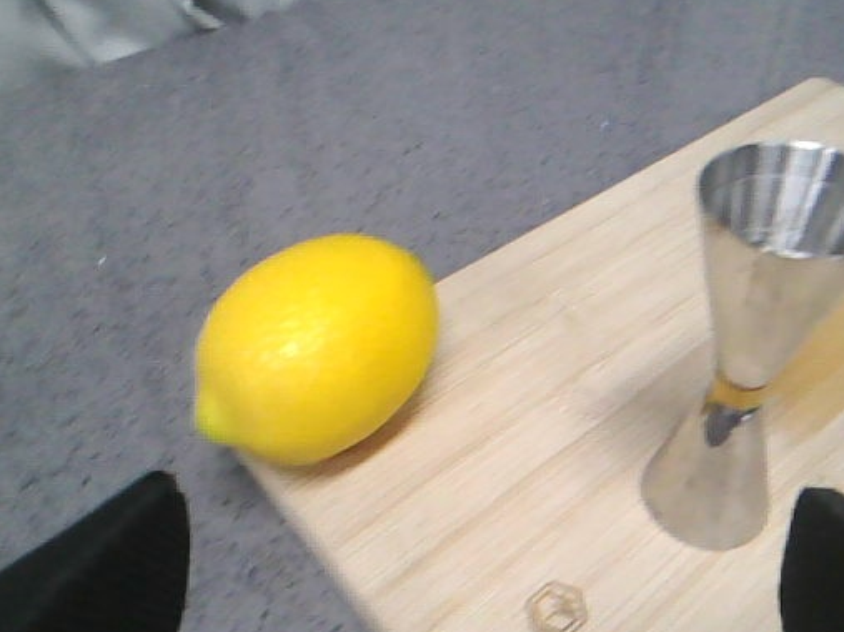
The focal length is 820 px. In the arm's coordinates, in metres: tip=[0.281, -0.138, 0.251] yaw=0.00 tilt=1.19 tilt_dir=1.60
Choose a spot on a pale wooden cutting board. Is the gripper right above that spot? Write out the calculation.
Pale wooden cutting board: at (495, 491)
Spot straight below the gripper: below the image
Error right in the image ≈ -0.003 m
Error up in the image ≈ 0.093 m
Image right, in the arm's axes = (cos(yaw), sin(yaw)) = (cos(0.00), sin(0.00)) = (1.000, 0.000)
Image up, in the arm's axes = (-sin(yaw), cos(yaw)) = (0.000, 1.000)
Move = error right × image right + error up × image up = -0.003 × (1.000, 0.000) + 0.093 × (0.000, 1.000) = (-0.003, 0.093) m
Target = tip + move = (0.281, -0.138) + (-0.003, 0.093) = (0.278, -0.045) m
Distance to move = √((-0.003)² + 0.093²) = 0.093 m
Lined up (within 0.02 m)? 0.093 ≥ 0.02, so no
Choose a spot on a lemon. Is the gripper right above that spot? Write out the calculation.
Lemon: at (317, 341)
Spot straight below the gripper: below the image
Error right in the image ≈ -0.054 m
Error up in the image ≈ 0.109 m
Image right, in the arm's axes = (cos(yaw), sin(yaw)) = (cos(0.00), sin(0.00)) = (1.000, 0.000)
Image up, in the arm's axes = (-sin(yaw), cos(yaw)) = (0.000, 1.000)
Move = error right × image right + error up × image up = -0.054 × (1.000, 0.000) + 0.109 × (0.000, 1.000) = (-0.054, 0.109) m
Target = tip + move = (0.281, -0.138) + (-0.054, 0.109) = (0.227, -0.029) m
Distance to move = √((-0.054)² + 0.109²) = 0.122 m
Lined up (within 0.02 m)? 0.122 ≥ 0.02, so no
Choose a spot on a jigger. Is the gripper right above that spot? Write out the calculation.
Jigger: at (798, 217)
Spot straight below the gripper: below the image
Error right in the image ≈ 0.078 m
Error up in the image ≈ 0.109 m
Image right, in the arm's axes = (cos(yaw), sin(yaw)) = (cos(0.00), sin(0.00)) = (1.000, 0.000)
Image up, in the arm's axes = (-sin(yaw), cos(yaw)) = (0.000, 1.000)
Move = error right × image right + error up × image up = 0.078 × (1.000, 0.000) + 0.109 × (0.000, 1.000) = (0.078, 0.109) m
Target = tip + move = (0.281, -0.138) + (0.078, 0.109) = (0.359, -0.029) m
Distance to move = √(0.078² + 0.109²) = 0.134 m
Lined up (within 0.02 m)? 0.134 ≥ 0.02, so no
